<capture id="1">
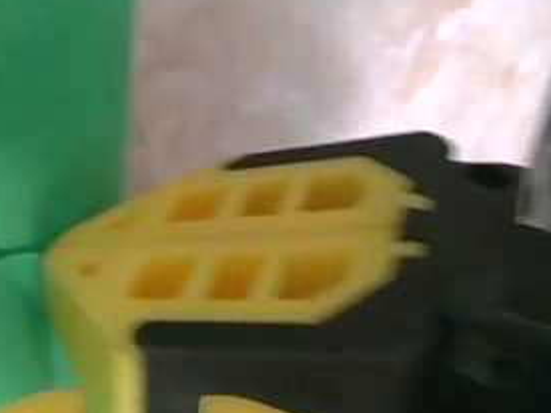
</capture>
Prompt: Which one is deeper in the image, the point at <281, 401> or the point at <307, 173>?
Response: point at <307, 173>

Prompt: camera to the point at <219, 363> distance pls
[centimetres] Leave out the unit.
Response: 9.8

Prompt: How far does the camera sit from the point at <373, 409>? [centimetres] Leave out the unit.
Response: 9.4

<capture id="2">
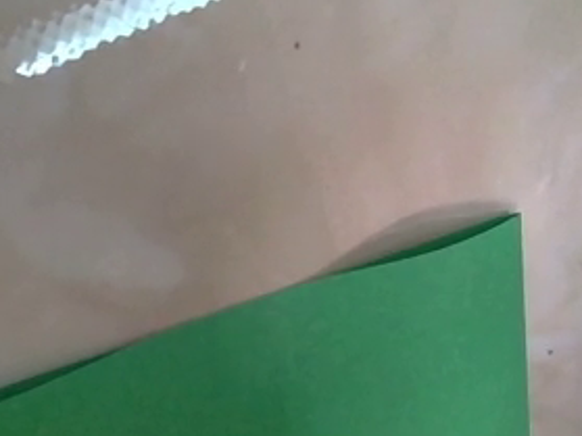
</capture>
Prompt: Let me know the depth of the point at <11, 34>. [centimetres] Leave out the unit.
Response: 7.1

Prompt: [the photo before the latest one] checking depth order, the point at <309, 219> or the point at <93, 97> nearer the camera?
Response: point at <309, 219>

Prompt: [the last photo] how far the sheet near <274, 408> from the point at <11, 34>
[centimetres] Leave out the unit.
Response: 4.9

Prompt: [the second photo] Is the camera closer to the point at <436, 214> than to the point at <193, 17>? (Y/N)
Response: N

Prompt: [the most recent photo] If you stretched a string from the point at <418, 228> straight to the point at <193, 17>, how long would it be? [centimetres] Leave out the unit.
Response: 3.8

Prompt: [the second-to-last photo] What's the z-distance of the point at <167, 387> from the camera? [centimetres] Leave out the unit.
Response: 10.2

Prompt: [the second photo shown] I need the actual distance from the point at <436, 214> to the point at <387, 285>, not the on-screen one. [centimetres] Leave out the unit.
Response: 1.1

